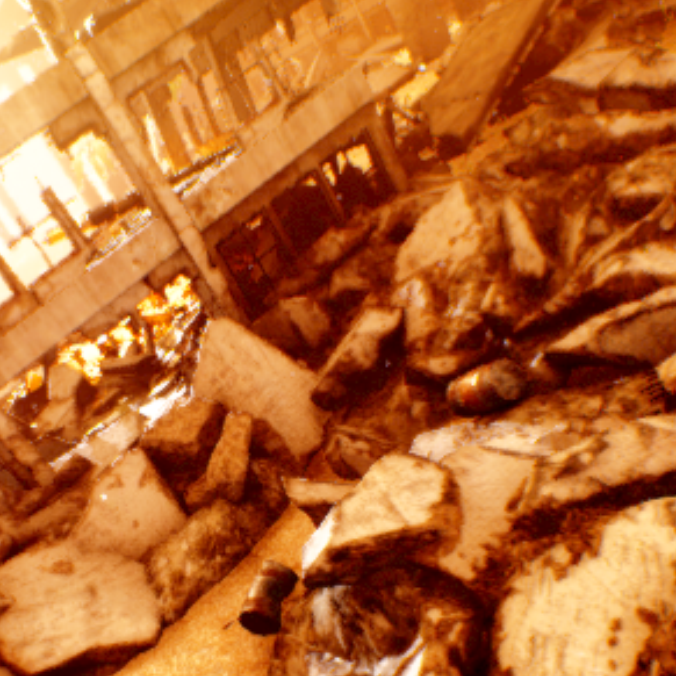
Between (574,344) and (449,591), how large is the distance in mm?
3544

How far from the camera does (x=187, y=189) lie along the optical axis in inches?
653

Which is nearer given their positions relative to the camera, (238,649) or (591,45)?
(238,649)

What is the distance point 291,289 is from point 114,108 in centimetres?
471

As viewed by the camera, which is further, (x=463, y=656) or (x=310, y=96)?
(x=310, y=96)

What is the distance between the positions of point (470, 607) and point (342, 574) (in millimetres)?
1246

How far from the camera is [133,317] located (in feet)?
46.6

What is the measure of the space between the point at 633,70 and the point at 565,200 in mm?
2647

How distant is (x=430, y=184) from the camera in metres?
16.9

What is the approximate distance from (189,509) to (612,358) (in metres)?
6.32

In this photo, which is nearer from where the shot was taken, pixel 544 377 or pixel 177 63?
pixel 544 377

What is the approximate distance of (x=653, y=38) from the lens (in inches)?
728

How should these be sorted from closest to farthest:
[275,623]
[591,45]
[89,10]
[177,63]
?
[275,623] < [177,63] < [591,45] < [89,10]

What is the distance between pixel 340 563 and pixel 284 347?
7.49 meters

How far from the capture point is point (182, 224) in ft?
47.6

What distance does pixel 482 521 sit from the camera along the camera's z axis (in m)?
7.46

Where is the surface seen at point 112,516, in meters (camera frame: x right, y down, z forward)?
(-3.77, 2.98, 11.75)

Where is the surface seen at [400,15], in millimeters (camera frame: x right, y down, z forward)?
(2041, -12197, 33413)

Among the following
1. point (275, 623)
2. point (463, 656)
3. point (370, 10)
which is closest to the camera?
point (463, 656)

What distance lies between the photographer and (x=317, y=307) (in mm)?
14153

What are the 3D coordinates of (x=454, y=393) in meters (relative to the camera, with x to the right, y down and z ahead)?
(1.43, 0.79, 10.00)

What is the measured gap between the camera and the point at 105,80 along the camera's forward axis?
13.7m

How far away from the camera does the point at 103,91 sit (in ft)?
44.7
